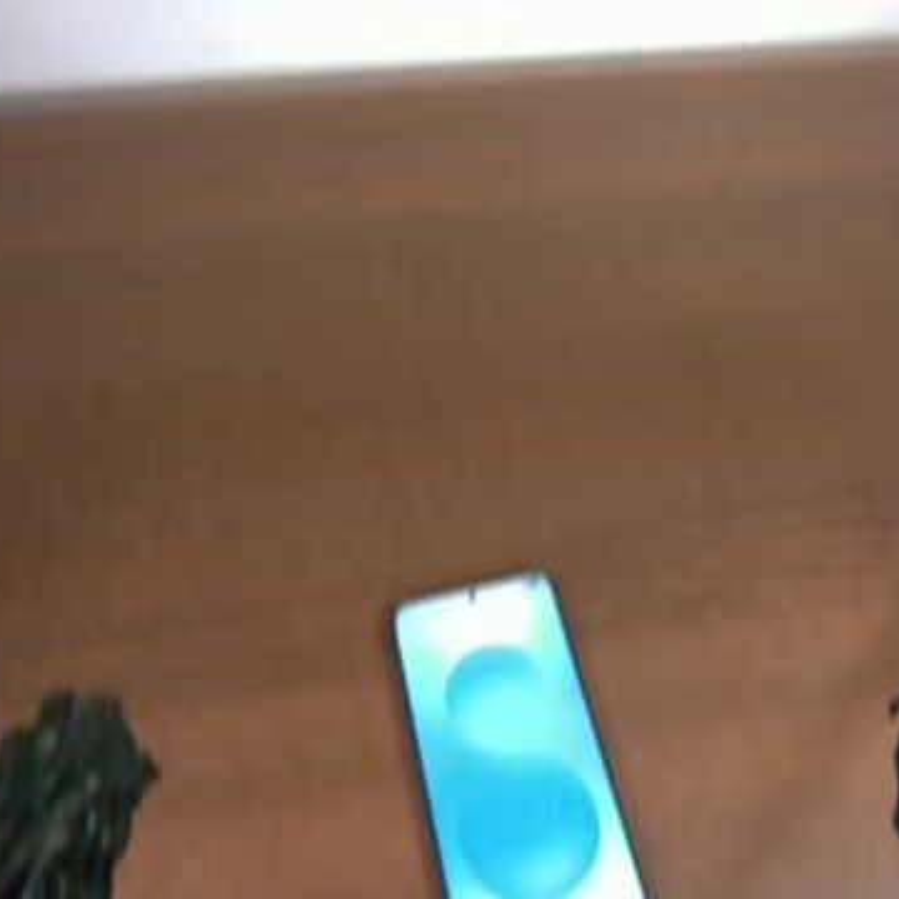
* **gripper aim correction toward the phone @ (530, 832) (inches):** right: 0; down: 8
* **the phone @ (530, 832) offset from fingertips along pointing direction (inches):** 6
